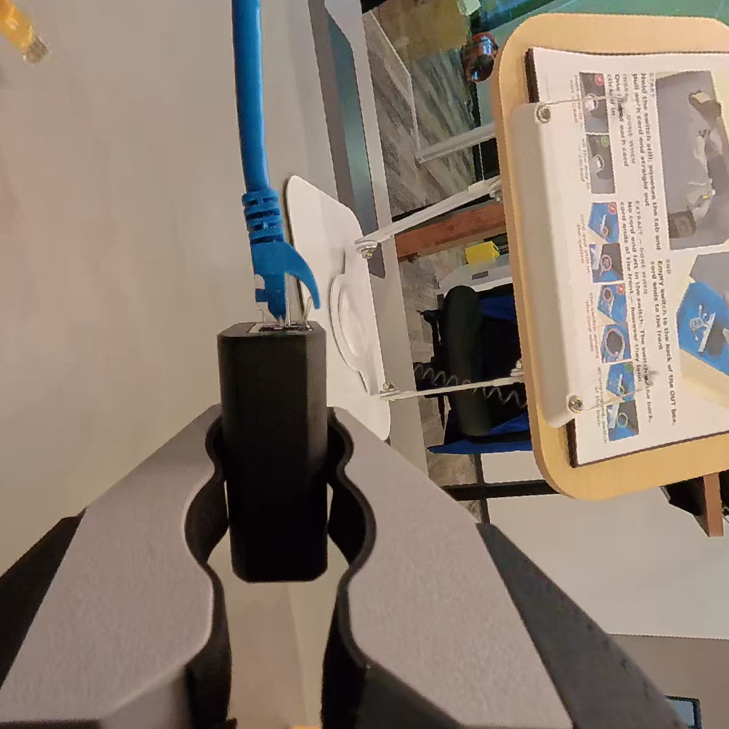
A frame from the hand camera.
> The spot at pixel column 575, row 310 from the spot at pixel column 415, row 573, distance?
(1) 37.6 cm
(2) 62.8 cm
(1) 37.6 cm
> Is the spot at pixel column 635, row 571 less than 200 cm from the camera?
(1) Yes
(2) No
(2) No
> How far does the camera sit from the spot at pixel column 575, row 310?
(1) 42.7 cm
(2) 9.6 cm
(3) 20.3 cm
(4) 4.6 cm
(1) 42.7 cm
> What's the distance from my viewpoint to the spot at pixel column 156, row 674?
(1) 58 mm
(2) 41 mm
(1) 58 mm
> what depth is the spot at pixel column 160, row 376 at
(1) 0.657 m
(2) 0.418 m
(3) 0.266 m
(3) 0.266 m
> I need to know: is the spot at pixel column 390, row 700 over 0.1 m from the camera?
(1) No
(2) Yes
(1) No
